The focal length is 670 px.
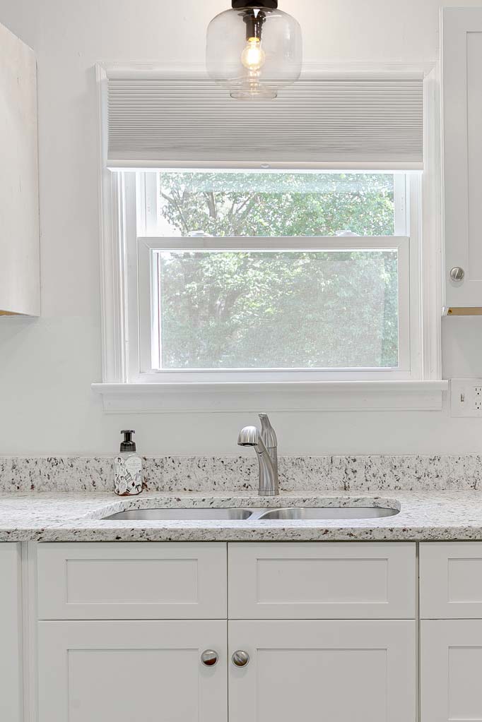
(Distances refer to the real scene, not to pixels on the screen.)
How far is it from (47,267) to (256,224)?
0.71m

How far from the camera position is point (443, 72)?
1917 mm

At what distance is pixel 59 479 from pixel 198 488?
1.47 ft

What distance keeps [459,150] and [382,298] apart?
541 mm

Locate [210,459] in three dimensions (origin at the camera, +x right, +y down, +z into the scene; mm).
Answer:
(-96, 316, 2150)

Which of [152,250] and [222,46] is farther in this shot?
[152,250]

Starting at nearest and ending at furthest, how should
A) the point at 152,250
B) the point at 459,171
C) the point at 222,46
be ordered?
the point at 222,46 < the point at 459,171 < the point at 152,250

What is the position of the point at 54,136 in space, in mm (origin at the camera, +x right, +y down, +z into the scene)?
(-606, -732, 2191)

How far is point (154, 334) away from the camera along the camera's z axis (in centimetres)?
227

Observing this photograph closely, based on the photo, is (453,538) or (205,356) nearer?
(453,538)

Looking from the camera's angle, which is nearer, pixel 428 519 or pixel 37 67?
pixel 428 519

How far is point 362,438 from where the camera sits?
7.16 ft

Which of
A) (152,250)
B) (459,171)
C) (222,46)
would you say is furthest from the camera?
(152,250)

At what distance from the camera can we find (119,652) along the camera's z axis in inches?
64.1

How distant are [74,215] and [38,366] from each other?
51 cm

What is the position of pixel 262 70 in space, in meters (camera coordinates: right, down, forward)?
(0.05, -0.69, 1.59)

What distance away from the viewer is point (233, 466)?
2.15 meters

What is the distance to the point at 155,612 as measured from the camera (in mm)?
1628

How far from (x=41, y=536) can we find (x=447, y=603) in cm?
99

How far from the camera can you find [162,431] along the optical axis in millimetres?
2193

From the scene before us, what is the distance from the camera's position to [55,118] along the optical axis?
219cm

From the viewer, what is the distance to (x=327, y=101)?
2.13m

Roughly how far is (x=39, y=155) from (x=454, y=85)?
4.25ft
